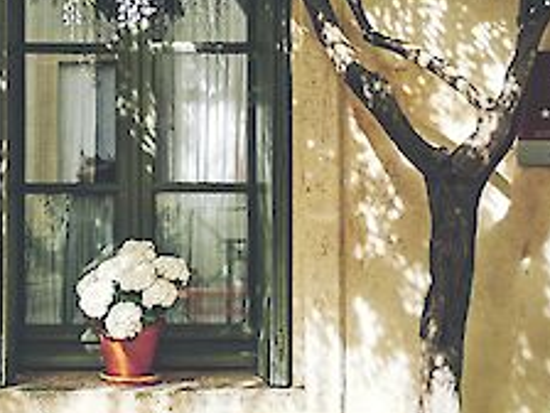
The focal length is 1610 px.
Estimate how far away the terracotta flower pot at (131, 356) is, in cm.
621.1
